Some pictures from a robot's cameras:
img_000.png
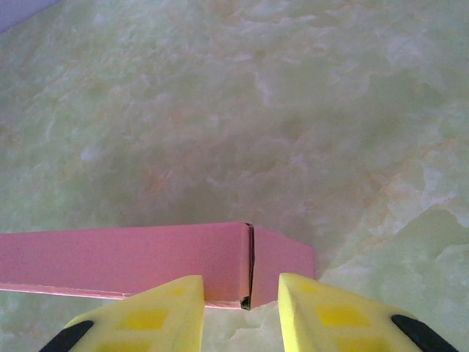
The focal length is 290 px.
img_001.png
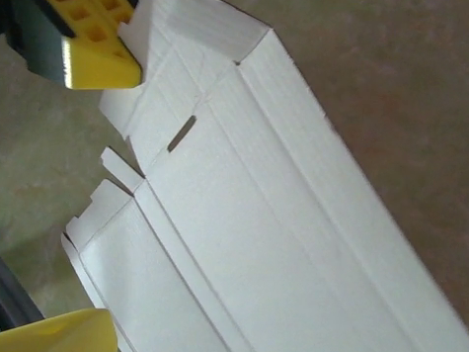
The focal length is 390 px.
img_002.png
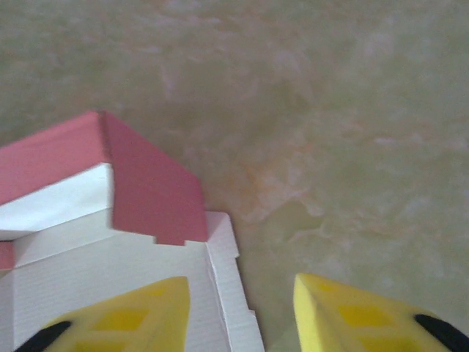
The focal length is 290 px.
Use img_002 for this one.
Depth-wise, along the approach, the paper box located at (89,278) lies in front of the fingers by 118 millimeters.
